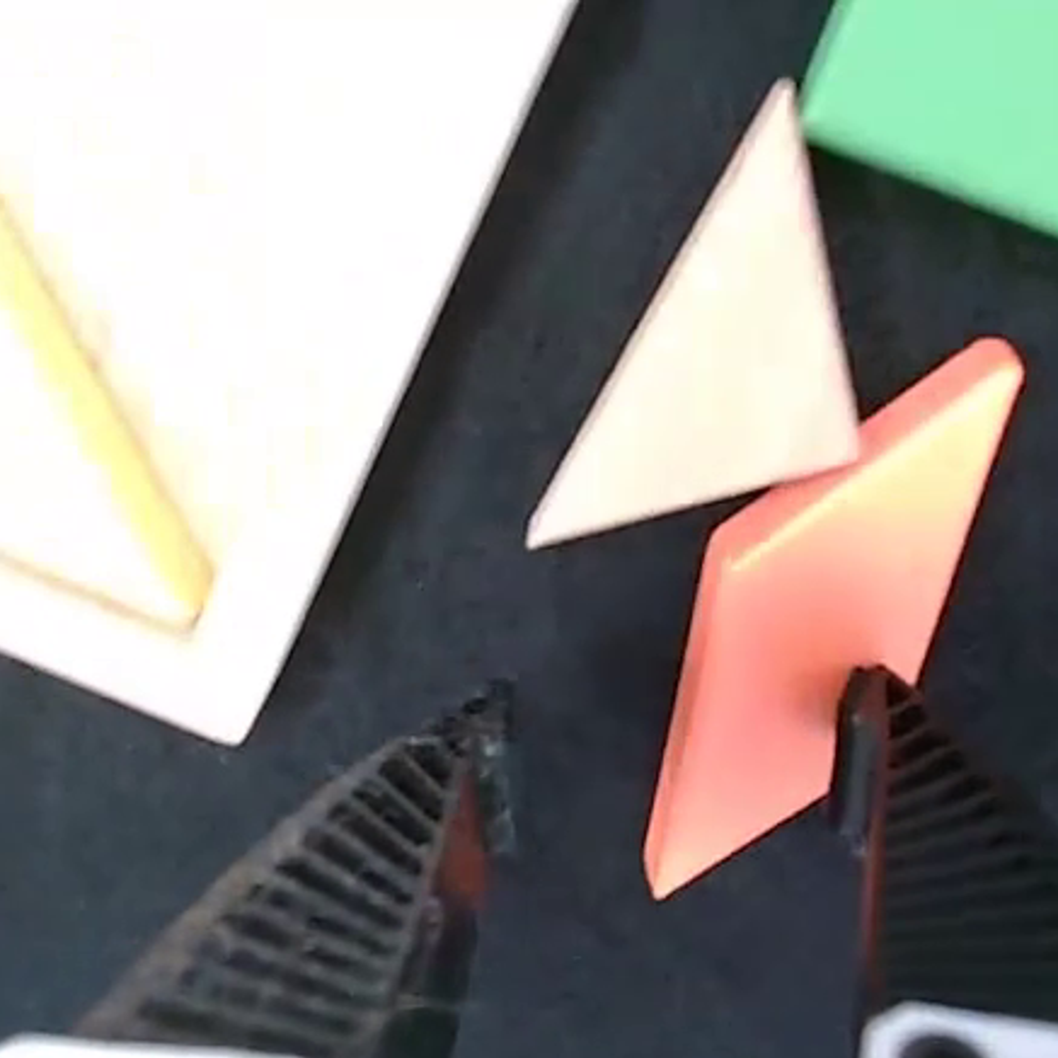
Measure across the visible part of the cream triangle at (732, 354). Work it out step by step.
True span ≈ 2.3 cm
Endpoints: (647, 307), (858, 425)
Span in the image = √((858 - 647)² + (425 - 307)²) = 242 px
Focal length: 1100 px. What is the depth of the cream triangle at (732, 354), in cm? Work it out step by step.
Distance = focal length × true span / span in the image = 1100 × 2.3 / 242 = 10.5 cm
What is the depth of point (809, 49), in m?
0.098
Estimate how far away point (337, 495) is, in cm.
11.3
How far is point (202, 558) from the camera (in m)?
0.118
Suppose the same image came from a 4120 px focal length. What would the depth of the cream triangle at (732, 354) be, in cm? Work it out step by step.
Distance = focal length × true span / span in the image = 4120 × 2.3 / 242 = 39.2 cm
